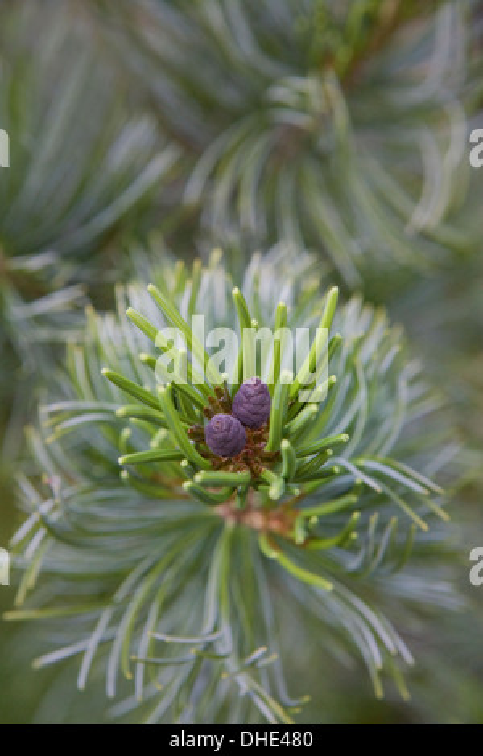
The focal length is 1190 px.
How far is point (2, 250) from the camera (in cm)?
25.4
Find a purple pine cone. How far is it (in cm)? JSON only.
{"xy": [253, 402], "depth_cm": 18.9}
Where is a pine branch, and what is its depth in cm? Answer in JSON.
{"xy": [227, 518], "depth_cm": 22.5}
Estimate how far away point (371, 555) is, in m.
0.213
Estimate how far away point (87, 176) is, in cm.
25.9
